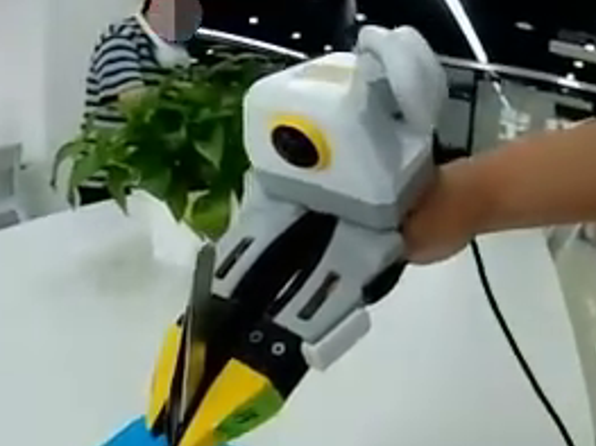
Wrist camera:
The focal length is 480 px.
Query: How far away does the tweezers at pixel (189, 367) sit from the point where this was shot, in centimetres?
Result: 19.3 centimetres
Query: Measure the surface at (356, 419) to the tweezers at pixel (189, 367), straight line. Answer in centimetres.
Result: 24.6 centimetres
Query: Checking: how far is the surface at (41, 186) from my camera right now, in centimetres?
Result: 265.3 centimetres
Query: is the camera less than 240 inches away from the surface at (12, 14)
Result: Yes
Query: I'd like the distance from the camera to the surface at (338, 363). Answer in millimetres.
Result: 489 millimetres
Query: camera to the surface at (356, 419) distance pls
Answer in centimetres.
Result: 39.0 centimetres
